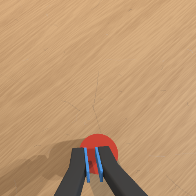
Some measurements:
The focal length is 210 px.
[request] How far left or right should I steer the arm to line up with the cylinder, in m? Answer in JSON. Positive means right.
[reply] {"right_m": 0.007}
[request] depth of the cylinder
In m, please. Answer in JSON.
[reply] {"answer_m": 0.176}
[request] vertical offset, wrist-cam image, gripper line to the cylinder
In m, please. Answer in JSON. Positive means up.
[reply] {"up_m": 0.004}
